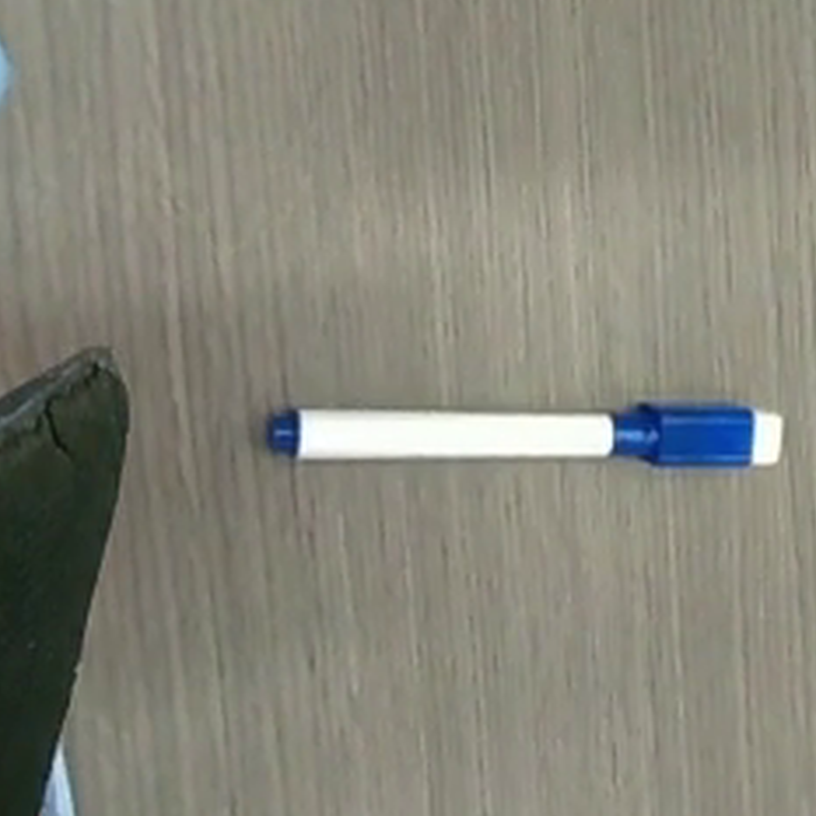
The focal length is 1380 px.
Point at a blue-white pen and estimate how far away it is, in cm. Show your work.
Position in the image: (670, 436)
Endpoints: (267, 436), (779, 436)
Size in the image = 779 - 267 = 512 px
Real size ≈ 11.1 cm
Depth = focal length × real size / size in the image = 1380 × 11.1 / 512 = 29.9 cm
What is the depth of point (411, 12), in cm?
28.3
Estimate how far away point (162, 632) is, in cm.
26.8
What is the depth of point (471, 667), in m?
0.29
